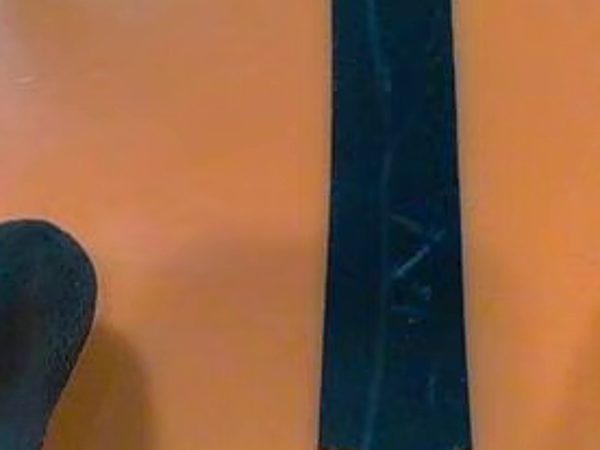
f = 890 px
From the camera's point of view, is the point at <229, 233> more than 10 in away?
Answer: no
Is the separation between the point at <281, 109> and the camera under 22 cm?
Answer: yes
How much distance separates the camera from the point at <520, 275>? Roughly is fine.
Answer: 11 cm
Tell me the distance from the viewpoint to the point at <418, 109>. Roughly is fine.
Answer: 12 cm
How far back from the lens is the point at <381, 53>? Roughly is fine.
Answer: 12 cm
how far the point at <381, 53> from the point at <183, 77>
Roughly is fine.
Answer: 3 cm
